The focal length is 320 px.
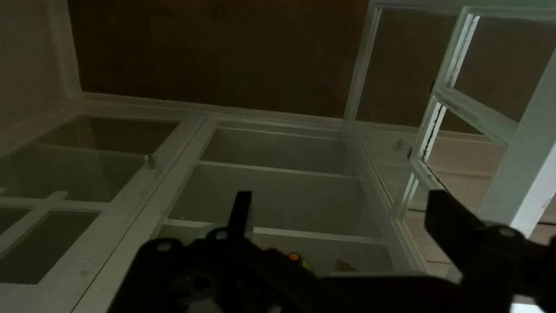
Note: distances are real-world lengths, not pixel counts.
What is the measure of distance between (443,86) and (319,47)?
0.749 m

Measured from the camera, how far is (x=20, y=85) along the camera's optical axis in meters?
1.007

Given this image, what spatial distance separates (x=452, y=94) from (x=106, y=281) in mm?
606

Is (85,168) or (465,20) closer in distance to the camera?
(465,20)

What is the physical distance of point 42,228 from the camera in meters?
0.602

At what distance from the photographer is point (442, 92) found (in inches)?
20.36

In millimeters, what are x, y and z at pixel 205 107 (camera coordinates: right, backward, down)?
(-289, -1295, -197)

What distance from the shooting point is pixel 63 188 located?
0.745 meters

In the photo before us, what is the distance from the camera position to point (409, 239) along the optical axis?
630mm

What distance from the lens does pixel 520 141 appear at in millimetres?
329

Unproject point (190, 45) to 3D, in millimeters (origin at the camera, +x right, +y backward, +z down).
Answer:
(-323, -1207, -409)

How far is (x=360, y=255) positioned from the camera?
2.321 feet

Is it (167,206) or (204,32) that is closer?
(167,206)

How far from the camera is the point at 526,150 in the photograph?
32.1 centimetres

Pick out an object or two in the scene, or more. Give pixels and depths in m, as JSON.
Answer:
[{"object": "matching door", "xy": [132, 191], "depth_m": 0.707}]

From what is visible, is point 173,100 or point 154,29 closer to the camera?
point 154,29

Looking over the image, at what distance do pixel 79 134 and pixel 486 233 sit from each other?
1171 millimetres

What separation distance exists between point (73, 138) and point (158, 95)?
37.9 cm
